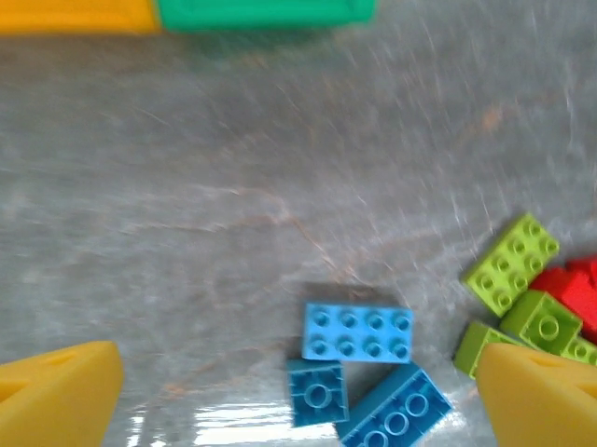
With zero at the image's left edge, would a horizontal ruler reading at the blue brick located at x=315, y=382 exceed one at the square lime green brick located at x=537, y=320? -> No
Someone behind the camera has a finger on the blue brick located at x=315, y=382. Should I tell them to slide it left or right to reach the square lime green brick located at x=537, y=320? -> Right
